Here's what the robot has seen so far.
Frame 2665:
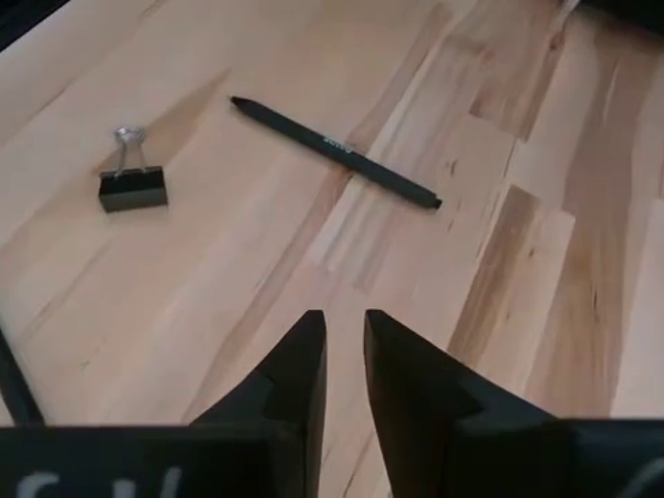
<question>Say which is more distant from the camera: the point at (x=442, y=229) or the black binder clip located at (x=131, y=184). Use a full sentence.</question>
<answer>Between the point at (x=442, y=229) and the black binder clip located at (x=131, y=184), the greater distance from the camera belongs to the point at (x=442, y=229).</answer>
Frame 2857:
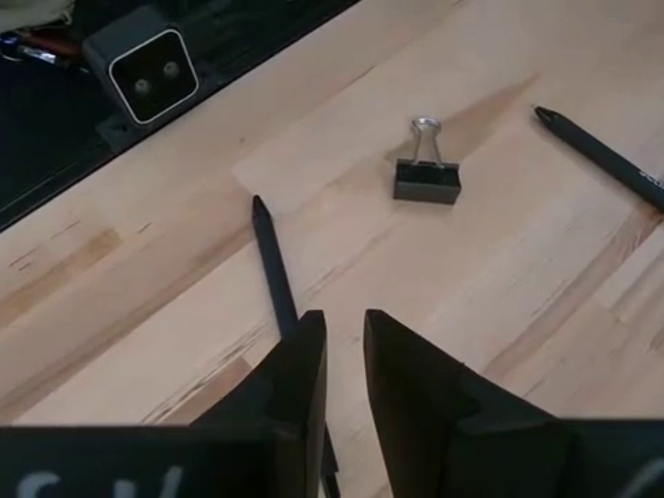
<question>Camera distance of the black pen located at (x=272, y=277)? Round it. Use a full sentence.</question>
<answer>The camera's distance to the black pen located at (x=272, y=277) comes out to 9 inches.</answer>
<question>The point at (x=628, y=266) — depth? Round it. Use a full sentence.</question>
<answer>The range from the camera to the point at (x=628, y=266) is 9 inches.</answer>
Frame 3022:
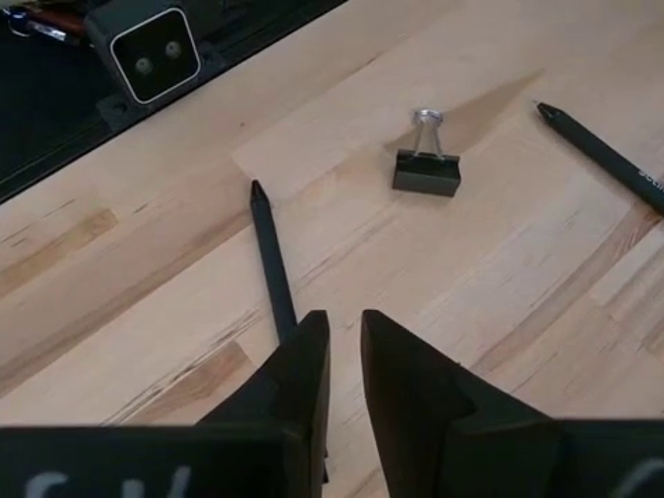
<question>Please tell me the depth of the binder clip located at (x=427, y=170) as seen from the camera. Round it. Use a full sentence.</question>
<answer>The binder clip located at (x=427, y=170) has a depth from the camera of 9 inches.</answer>
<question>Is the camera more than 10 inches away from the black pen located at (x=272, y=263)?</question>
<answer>Nope.</answer>
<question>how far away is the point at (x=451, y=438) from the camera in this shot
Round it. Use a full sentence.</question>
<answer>The camera's distance to the point at (x=451, y=438) comes out to 2 inches.</answer>
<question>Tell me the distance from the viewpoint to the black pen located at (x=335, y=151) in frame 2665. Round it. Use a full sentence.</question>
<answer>The depth at the black pen located at (x=335, y=151) in frame 2665 is 10 inches.</answer>
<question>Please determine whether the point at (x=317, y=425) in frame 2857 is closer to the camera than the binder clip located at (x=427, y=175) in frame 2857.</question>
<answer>Yep.</answer>
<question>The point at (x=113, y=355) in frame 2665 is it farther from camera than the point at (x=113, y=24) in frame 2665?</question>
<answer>Nope.</answer>
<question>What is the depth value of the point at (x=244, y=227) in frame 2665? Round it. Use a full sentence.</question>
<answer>Relative to the camera, the point at (x=244, y=227) in frame 2665 sits at a depth of 9 inches.</answer>
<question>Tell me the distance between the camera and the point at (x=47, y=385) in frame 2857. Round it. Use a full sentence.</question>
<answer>Seen from the camera, the point at (x=47, y=385) in frame 2857 lies at a depth of 8 inches.</answer>
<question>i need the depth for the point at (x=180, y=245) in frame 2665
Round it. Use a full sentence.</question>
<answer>The distance from the camera to the point at (x=180, y=245) in frame 2665 is 9 inches.</answer>
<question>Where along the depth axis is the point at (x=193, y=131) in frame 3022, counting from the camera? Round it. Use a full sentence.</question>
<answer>The estimated depth of the point at (x=193, y=131) in frame 3022 from the camera is 10 inches.</answer>
